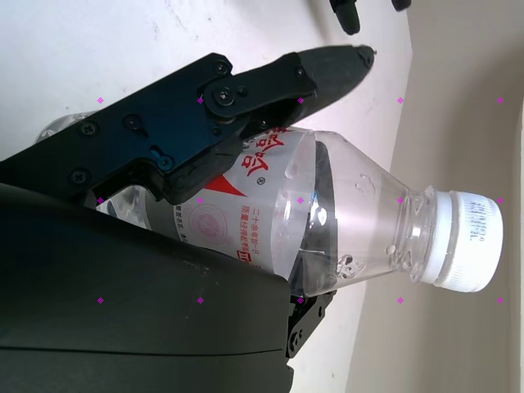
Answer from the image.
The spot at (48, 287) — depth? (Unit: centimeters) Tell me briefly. Approximately 5 centimetres.
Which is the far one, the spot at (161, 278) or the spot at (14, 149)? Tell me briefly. The spot at (14, 149) is the more distant one.
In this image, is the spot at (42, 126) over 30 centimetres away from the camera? Nope.
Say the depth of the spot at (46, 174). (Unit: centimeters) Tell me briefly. 6 centimetres from the camera.
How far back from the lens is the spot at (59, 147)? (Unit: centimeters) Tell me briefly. Maybe 6 centimetres.
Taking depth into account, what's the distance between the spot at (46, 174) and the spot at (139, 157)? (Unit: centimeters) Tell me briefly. Roughly 2 centimetres in a straight line.
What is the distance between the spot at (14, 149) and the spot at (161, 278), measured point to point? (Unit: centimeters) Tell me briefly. Somewhere around 13 centimetres.
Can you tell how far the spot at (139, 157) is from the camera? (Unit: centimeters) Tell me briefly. It's 7 centimetres away.
